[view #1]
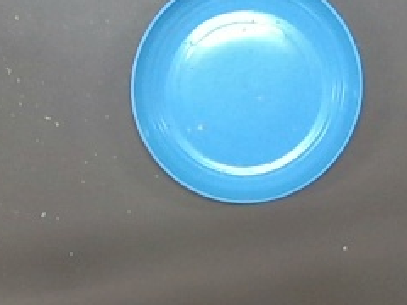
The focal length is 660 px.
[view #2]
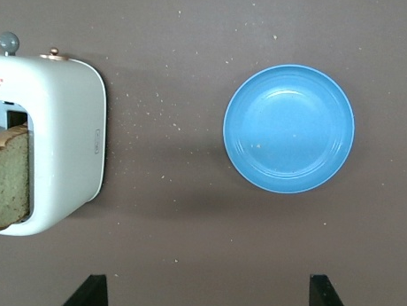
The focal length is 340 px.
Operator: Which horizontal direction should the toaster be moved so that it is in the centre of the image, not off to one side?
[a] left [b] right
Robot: b
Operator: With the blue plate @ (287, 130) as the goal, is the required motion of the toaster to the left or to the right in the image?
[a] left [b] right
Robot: b
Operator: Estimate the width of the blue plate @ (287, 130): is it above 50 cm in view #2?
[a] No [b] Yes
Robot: a
